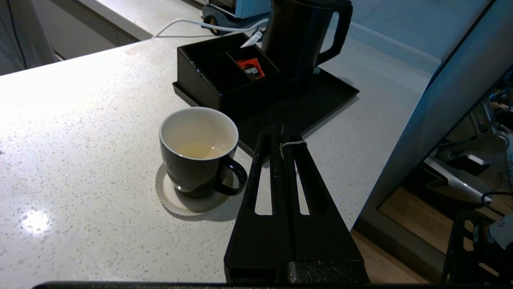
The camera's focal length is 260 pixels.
Q: If a crop box centered on the matte black kettle were slid until it was centered on the black cup, would it slide right or left?
A: left
Q: Looking at a see-through print of this image from the printed side, is the black cup to the left or right of the matte black kettle?
A: left
Q: Suppose the wrist-camera picture is spun 180 degrees. Of the matte black kettle or the black cup, which ends up closer to the image's top?
A: the black cup
Q: When a scanner sweeps this picture from top to bottom, does it reach the black cup earlier than the matte black kettle?
A: no
